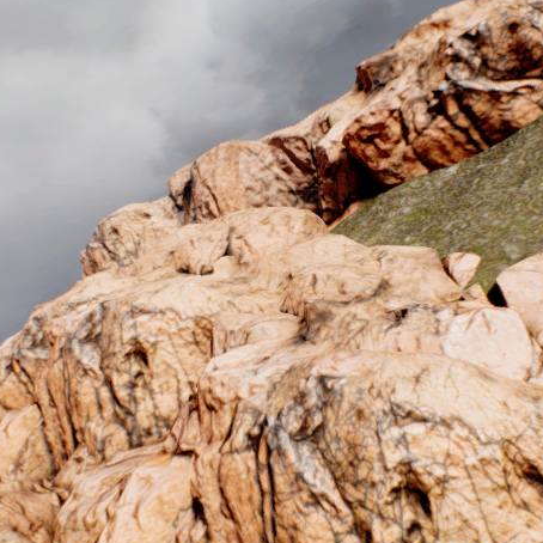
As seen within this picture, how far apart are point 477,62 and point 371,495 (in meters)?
48.0

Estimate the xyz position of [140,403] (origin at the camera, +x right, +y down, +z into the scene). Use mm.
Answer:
(-11178, 11149, 33793)

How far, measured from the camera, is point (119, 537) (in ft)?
70.3

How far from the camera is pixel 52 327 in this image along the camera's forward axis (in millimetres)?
44638

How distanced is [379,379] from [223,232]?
39.4 metres

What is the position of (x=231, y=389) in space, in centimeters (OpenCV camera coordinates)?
(-210, 610, 2064)

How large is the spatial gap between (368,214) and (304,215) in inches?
353

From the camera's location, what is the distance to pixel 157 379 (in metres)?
33.9

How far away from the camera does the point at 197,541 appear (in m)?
18.7

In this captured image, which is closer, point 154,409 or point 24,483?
point 24,483

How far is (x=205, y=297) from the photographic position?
3672cm

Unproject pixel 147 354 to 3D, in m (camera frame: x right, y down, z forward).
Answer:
(-10.77, 7.11, 34.11)

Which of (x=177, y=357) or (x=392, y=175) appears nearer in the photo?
(x=177, y=357)

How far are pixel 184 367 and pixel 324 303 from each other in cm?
1393

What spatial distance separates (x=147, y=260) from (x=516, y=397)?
54794 mm

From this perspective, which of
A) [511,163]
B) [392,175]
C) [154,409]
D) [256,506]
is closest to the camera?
[256,506]

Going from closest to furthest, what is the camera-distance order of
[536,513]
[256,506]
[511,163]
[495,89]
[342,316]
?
[536,513] < [256,506] < [342,316] < [511,163] < [495,89]

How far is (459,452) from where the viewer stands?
561 inches

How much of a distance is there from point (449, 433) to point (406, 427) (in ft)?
5.08

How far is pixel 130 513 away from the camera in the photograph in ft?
72.2

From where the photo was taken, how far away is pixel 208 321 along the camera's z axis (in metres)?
35.4

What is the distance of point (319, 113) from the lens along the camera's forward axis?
76.4m

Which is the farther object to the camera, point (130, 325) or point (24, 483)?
point (130, 325)
